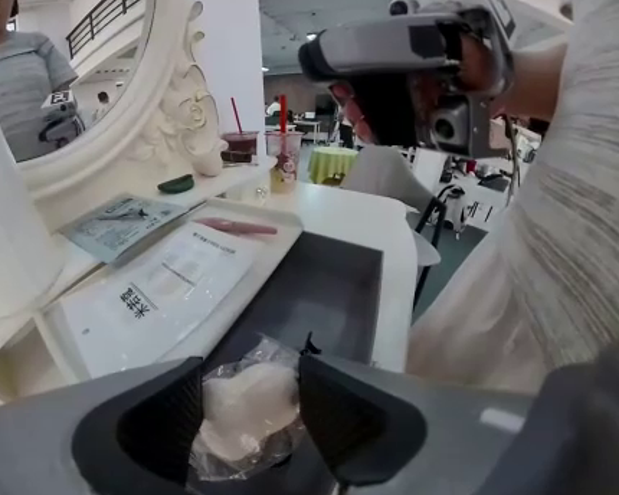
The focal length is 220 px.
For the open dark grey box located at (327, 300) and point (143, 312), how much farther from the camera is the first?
0.124 m
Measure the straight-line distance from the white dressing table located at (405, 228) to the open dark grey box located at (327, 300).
0.270 m
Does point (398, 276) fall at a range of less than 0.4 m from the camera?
Yes
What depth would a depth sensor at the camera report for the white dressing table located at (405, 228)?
0.431 m
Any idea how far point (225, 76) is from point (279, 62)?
5.238 m
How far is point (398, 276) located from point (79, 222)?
0.434 m
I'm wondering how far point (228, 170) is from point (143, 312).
0.302 m
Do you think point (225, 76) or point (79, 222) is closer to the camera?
Point (79, 222)
